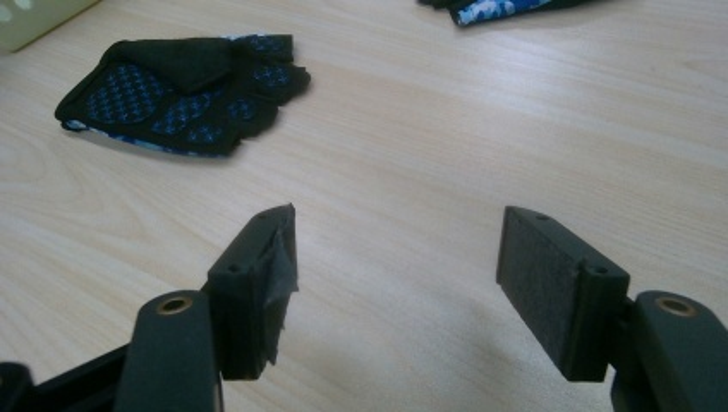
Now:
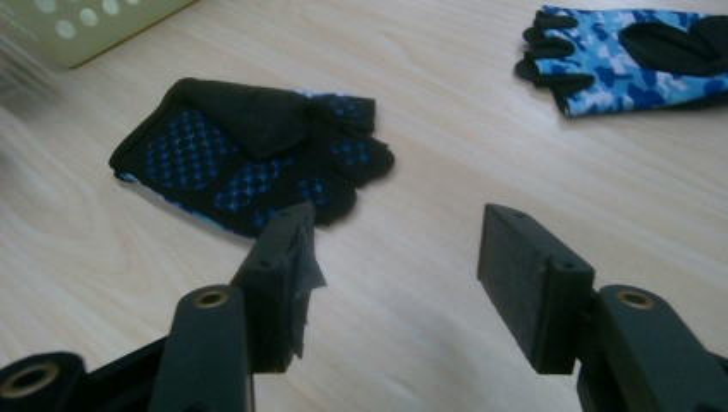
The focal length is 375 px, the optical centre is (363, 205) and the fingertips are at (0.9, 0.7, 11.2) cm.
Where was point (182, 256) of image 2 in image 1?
[129, 179]
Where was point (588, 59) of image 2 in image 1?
out of view
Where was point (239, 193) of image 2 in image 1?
[174, 120]
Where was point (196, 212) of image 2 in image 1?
[137, 140]
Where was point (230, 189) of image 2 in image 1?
[167, 118]
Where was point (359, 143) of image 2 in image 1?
[279, 69]
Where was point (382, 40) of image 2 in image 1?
out of view
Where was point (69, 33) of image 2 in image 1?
[6, 17]
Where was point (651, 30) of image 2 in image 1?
out of view
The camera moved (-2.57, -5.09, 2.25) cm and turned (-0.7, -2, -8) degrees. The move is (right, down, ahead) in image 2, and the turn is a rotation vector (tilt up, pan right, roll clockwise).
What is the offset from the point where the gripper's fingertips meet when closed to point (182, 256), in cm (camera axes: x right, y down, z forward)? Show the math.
In image 1: (129, 179)
Lens distortion: small
With the camera's turn undone = (129, 179) rotated by (0.7, 2, 8) degrees = (152, 144)
Shift in y = 144 − 256 = -112 px
Pixels from centre = 144 − 205 = -61 px
Depth = (focal length × move down − pixels from centre × move ahead) / shift = (375 × (-5.09) − (-61) × 2.25) / (-112) = (-1908.75 − (-137.25)) / (-112) = -1771.5 / (-112) = 15.8 cm
Right of the camera = (x − centre x) × depth / focal length = (182 − 363) × 15.8 / 375 = -7.6 cm
Down from the camera = (y − centre y) × depth / focal length = (256 − 205) × 15.8 / 375 = 2.1 cm
Offset = (right, down, depth) − fingertips = (-7.6, 2.1, 15.8) − (0.9, 0.7, 11.2) = (-8.5, 1.4, 4.6) cm
Would closing now pinch that exact spot? no
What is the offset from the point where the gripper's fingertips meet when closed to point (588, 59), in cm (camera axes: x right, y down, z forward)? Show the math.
In image 1: out of view, so can't triangulate
Depth by eye ≈ 19.8 cm
Right of the camera ≈ 12.0 cm
Down from the camera ≈ -7.8 cm
Offset = (right, down, depth) − fingertips = (12.0, -7.8, 19.8) − (0.9, 0.7, 11.2) = (11.1, -8.5, 8.6) cm
Would closing now pinch that exact spot? no
